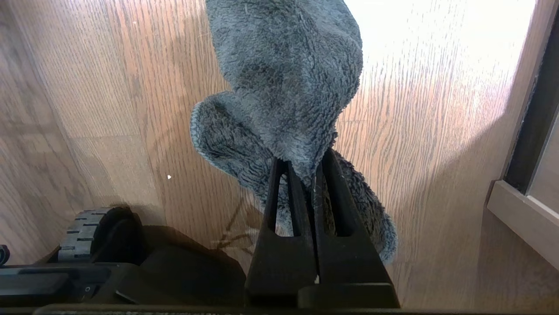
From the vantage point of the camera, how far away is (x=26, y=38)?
0.419 metres

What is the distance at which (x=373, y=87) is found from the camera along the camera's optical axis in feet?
1.435

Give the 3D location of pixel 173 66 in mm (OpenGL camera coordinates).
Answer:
(-167, 150, -430)

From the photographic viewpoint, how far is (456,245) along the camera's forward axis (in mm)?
568

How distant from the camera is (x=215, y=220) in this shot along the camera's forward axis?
0.555m

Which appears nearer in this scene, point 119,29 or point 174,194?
point 119,29

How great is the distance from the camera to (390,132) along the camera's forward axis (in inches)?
18.51

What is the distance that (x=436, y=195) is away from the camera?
52.1 cm

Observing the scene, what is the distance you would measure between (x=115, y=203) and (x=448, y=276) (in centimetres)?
71.2

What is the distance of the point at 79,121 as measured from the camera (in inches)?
18.65

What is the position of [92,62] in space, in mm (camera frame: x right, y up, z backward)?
(-296, 158, -431)

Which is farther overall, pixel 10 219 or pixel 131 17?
pixel 10 219

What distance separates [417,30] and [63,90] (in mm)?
564

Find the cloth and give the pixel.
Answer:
(284, 66)

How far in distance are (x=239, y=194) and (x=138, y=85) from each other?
0.830 feet

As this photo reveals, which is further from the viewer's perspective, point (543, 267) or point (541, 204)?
point (543, 267)

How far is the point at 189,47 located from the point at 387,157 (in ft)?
1.221

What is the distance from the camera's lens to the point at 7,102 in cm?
46.2
